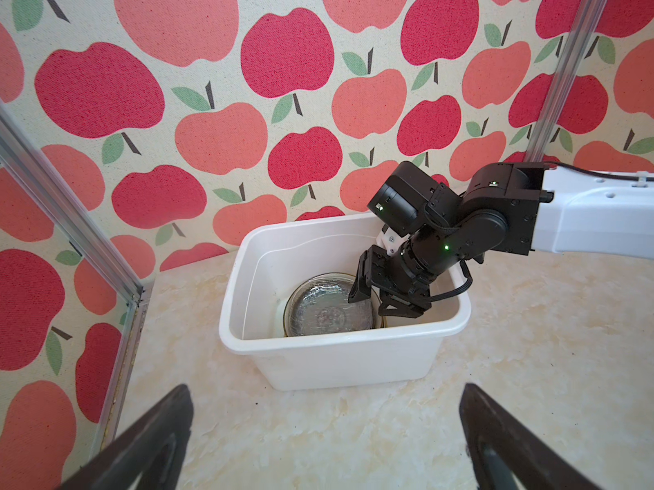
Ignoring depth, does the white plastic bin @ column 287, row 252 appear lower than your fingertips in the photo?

No.

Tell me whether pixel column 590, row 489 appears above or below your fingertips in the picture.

In the picture, pixel column 590, row 489 is below the fingertips.

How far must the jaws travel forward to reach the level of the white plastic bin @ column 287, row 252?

40.5 centimetres along the approach axis.

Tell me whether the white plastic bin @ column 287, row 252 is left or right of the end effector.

Pretty sure it's left.

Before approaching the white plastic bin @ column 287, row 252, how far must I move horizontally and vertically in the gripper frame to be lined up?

Move 7.0 centimetres to the left and 17.1 centimetres down.

